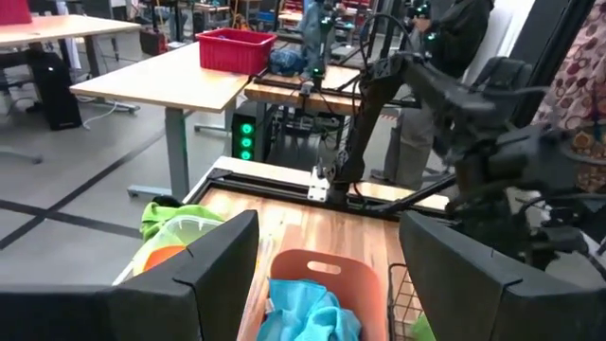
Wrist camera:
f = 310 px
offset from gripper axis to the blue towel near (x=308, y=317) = left by 0.006 m, down by 0.299 m
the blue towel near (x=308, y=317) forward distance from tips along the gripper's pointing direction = 0.255 m
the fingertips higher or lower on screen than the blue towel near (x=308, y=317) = higher
